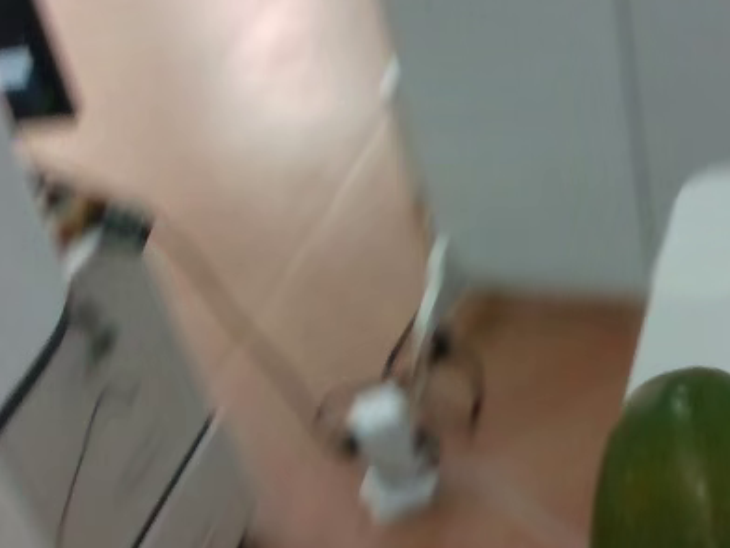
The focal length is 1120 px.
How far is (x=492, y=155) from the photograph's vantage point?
1.81 m

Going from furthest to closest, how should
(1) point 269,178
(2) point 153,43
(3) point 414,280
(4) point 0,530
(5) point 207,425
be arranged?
1. (2) point 153,43
2. (1) point 269,178
3. (3) point 414,280
4. (5) point 207,425
5. (4) point 0,530

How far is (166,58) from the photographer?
3.34m

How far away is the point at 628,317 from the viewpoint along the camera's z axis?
6.631ft

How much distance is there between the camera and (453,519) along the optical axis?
5.709 feet

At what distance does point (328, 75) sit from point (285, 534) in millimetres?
1572

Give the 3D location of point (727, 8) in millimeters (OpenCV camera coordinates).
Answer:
(473, -347, 1454)

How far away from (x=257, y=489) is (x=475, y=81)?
0.76 metres

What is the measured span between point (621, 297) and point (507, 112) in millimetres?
367

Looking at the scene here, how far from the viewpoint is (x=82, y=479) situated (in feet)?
4.49

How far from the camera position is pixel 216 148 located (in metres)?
2.87

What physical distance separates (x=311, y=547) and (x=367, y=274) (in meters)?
0.69

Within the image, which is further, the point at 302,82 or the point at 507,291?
the point at 302,82

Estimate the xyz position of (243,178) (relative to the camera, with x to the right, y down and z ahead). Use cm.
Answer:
(-29.0, -22.9, 273.0)

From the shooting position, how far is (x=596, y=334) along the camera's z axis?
1.99 metres

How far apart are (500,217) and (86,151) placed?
1.48 meters

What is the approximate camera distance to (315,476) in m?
1.90

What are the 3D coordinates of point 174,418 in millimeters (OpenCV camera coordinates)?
(-258, 197, 1558)

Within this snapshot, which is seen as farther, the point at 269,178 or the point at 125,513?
the point at 269,178

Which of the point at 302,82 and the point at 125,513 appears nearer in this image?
the point at 125,513

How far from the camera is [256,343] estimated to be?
2216 millimetres

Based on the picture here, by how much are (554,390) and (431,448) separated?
250 millimetres

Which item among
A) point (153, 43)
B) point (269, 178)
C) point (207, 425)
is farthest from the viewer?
point (153, 43)
